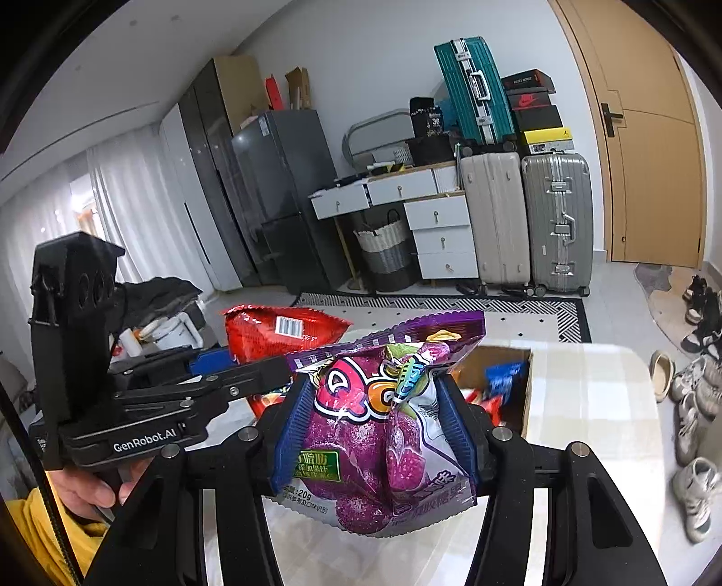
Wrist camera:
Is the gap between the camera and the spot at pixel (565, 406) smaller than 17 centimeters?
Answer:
No
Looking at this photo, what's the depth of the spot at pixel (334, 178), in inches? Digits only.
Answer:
77.5
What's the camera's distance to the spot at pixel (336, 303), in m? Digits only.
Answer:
1.874
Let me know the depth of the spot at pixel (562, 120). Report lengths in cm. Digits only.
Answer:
107.2
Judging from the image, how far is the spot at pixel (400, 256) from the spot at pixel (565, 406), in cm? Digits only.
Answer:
145.0
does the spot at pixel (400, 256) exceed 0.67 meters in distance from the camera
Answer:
Yes
